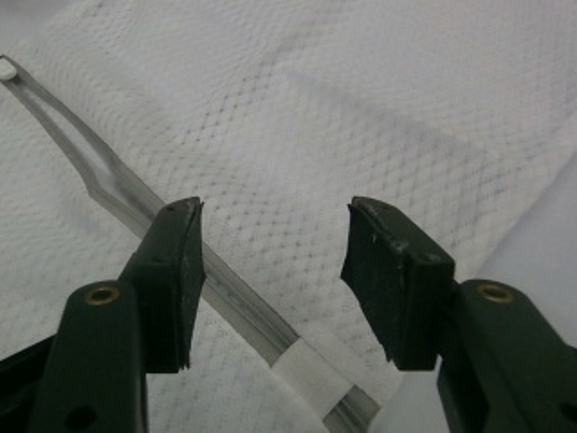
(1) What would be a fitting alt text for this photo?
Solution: A black two-fingered gripper hovers over white mesh fabric with a long grey strip running across it.
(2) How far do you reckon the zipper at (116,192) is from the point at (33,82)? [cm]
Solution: about 11.1 cm
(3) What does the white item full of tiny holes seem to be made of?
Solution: Mesh fabric
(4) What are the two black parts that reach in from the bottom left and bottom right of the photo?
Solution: Gripper fingers
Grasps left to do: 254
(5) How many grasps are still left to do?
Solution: 254 grasps
